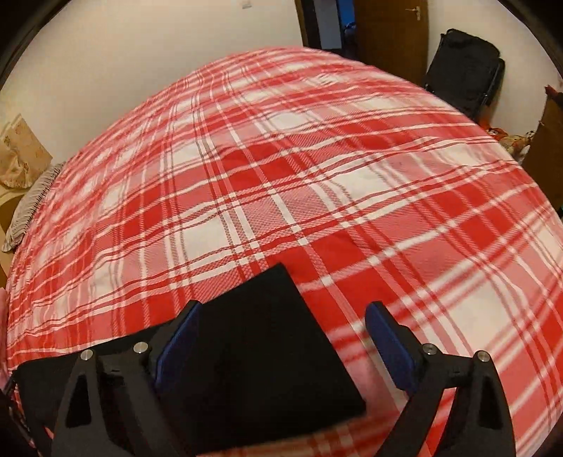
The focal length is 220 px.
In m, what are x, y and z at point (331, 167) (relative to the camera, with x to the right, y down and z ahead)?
(0.052, -0.081, 0.222)

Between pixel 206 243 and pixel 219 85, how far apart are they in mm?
557

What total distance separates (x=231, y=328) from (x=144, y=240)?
0.161m

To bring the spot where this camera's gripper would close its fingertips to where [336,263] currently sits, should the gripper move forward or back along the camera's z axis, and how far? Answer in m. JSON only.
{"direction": "forward", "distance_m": 0.033}

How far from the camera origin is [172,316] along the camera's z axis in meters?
0.166

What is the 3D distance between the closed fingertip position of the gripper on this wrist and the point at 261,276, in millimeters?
45

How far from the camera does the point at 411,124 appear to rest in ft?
0.805

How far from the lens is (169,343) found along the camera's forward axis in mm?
78

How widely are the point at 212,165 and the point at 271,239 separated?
0.150 meters

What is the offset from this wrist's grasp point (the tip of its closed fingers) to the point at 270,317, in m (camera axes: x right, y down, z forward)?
(-0.010, 0.018, 0.019)

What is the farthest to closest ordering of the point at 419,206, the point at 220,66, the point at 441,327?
the point at 220,66 → the point at 419,206 → the point at 441,327

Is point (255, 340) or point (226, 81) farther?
point (226, 81)

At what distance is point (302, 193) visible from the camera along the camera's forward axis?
0.210m

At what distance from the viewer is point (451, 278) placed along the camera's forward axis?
4.99 inches

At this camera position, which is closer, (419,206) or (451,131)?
(419,206)

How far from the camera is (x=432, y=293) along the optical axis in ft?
0.414

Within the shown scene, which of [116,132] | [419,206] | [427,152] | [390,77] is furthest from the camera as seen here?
[116,132]

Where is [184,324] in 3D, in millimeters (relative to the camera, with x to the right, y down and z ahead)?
(-50, 42, 96)

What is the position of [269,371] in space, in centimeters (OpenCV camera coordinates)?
(-0.9, 8.7, 12.7)

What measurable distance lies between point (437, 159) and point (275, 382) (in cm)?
28.2

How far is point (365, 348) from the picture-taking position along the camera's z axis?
0.397 ft

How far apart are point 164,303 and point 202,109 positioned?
1.408ft

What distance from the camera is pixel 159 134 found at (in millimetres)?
385

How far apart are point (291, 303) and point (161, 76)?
200.2 cm

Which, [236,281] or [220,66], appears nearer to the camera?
[236,281]

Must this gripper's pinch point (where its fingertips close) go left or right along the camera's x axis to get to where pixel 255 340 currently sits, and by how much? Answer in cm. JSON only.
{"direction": "left", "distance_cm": 2.0}

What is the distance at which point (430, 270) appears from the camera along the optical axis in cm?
13.7
